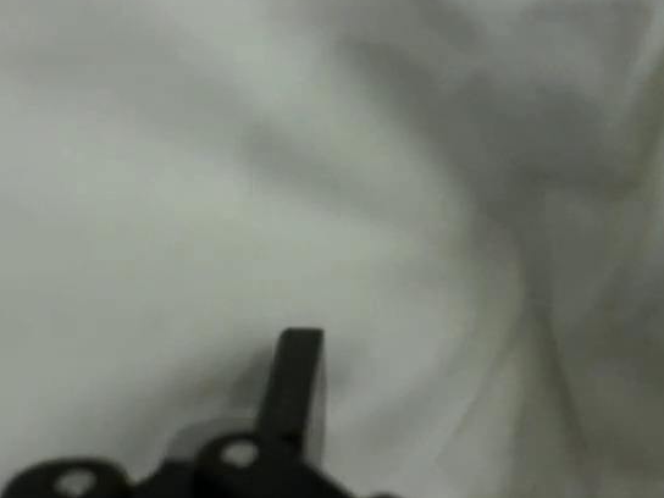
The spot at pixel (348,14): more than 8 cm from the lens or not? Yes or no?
Yes

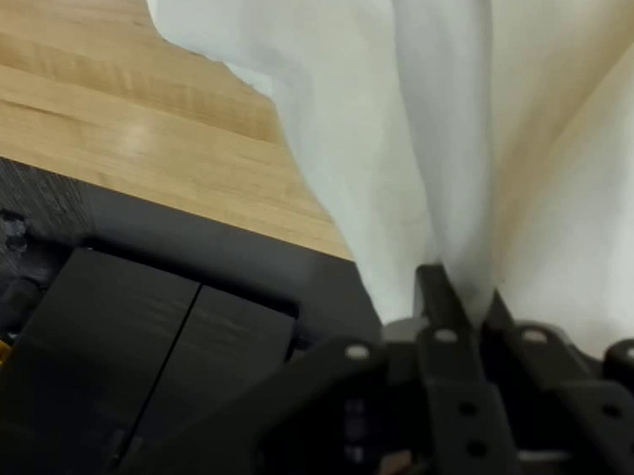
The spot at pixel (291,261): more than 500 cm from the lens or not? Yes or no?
No

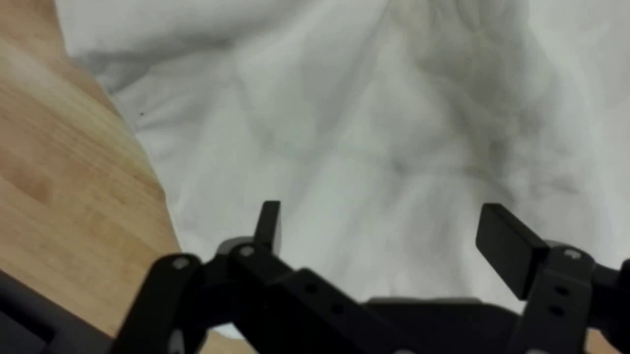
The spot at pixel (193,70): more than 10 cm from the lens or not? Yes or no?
Yes

